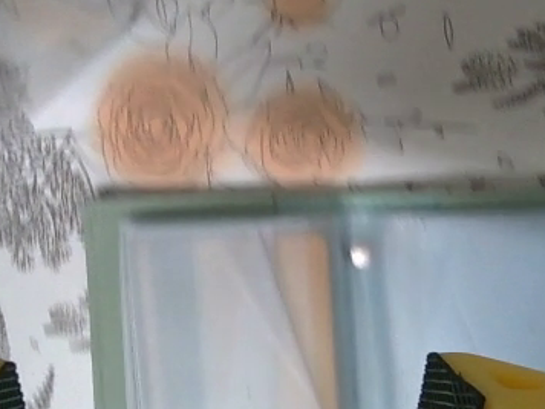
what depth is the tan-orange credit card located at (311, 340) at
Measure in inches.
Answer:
about 6.8 in
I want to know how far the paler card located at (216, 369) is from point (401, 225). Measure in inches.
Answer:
about 2.7 in
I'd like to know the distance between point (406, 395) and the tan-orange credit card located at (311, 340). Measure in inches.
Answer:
about 1.1 in
